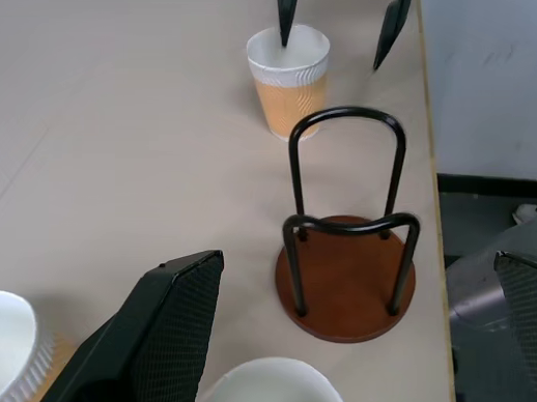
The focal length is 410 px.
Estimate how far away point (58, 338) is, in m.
0.236
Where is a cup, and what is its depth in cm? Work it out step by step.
Pixel: (289, 73)
Endpoints: (257, 90), (325, 69)
Apparent size = √((325 - 257)² + (90 - 69)²) = 71 px
Real size ≈ 6.3 cm
Depth = focal length × real size / apparent size = 410 × 6.3 / 71 = 36.4 cm
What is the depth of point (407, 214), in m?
0.198
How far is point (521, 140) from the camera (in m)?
0.918
